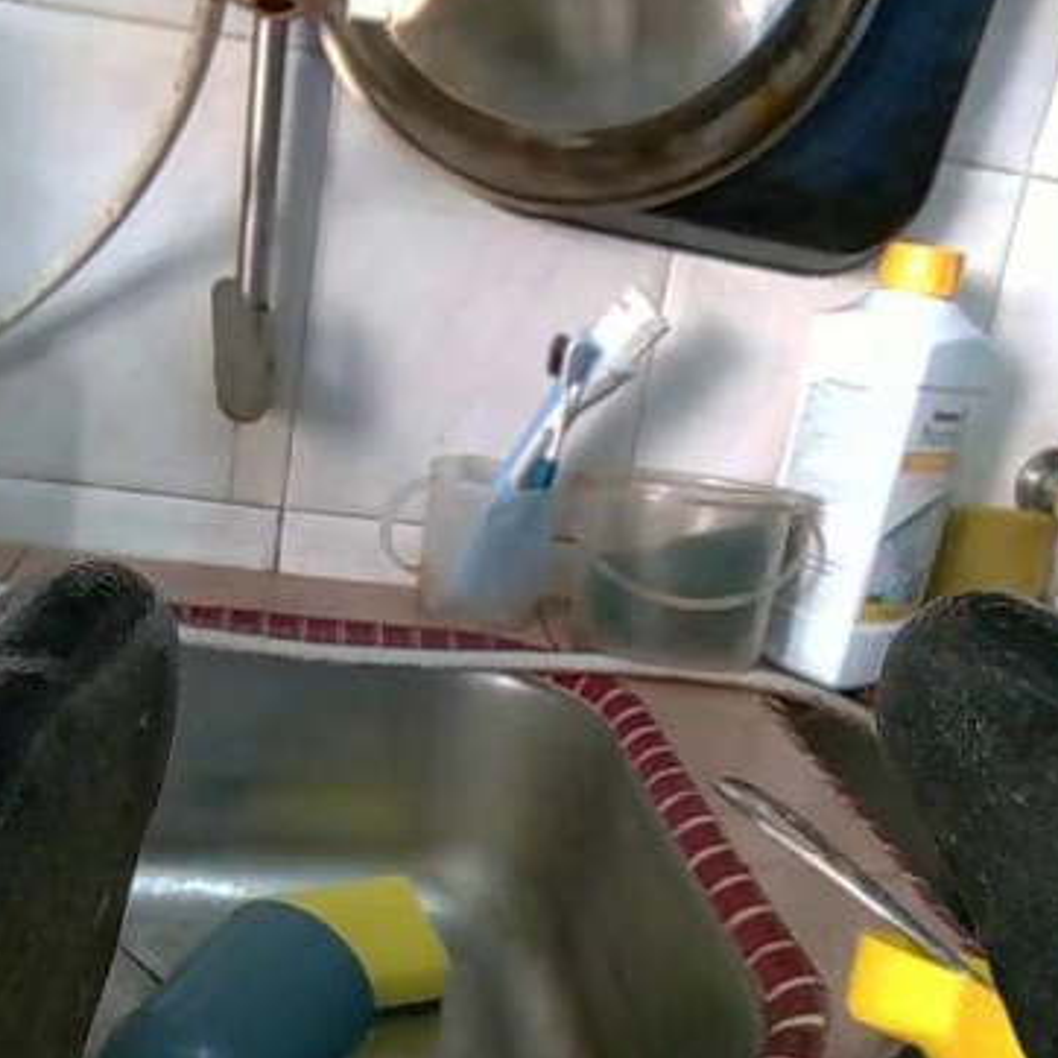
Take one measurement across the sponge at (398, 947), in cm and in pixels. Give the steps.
Physical size ≈ 7.5 cm
Edge pixels: (343, 886), (440, 995)
Size in the image = sqrt((440 - 343)^2 + (995 - 886)^2) = 146 px
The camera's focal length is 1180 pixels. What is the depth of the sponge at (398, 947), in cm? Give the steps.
Depth = focal length * physical size / size in the image = 1180 * 7.5 / 146 = 60.6 cm
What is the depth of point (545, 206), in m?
0.598
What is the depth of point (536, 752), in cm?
59.6
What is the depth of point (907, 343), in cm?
58.1
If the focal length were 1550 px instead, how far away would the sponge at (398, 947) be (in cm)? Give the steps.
Depth = focal length * physical size / size in the image = 1550 * 7.5 / 146 = 79.6 cm
